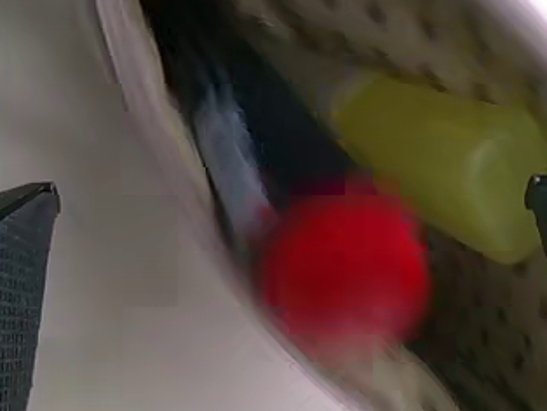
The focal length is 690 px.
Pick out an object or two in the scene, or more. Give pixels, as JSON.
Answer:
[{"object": "red marker", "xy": [344, 267]}, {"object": "yellow highlighter", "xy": [443, 159]}]

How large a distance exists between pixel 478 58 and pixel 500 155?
0.019m

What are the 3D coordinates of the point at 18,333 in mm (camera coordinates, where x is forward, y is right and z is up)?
(83, -31, -16)

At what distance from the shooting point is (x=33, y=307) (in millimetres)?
91

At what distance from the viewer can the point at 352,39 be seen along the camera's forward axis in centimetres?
11.9

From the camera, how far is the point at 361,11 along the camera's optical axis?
0.365ft

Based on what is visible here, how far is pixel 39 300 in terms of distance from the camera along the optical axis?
93 millimetres

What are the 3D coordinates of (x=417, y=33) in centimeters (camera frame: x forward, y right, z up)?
(10.6, 2.2, 2.7)

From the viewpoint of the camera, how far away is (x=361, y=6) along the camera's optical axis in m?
0.110

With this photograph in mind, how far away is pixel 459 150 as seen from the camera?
11.2 cm

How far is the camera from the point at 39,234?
93 millimetres

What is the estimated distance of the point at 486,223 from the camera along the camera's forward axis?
0.369ft
